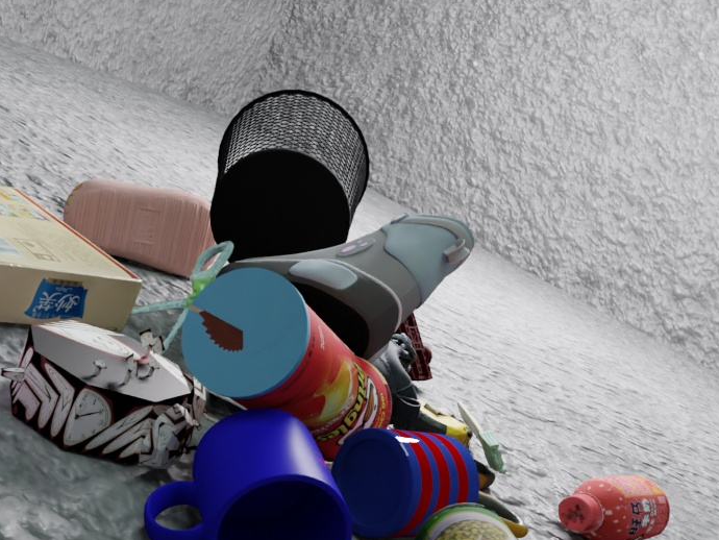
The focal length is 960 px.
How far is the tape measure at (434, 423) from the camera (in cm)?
90.3
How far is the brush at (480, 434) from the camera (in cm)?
93.4
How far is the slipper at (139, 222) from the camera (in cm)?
107.6
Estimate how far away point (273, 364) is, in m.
0.621
